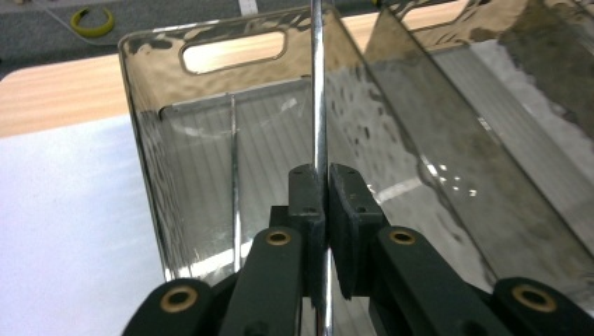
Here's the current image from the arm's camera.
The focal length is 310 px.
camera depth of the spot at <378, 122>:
21.5 cm
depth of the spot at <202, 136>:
25.6 cm
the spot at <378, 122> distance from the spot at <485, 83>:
19.4 cm
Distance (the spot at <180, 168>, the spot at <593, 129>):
36.0 cm
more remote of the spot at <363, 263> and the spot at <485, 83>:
The spot at <485, 83>
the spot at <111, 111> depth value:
27.6 cm
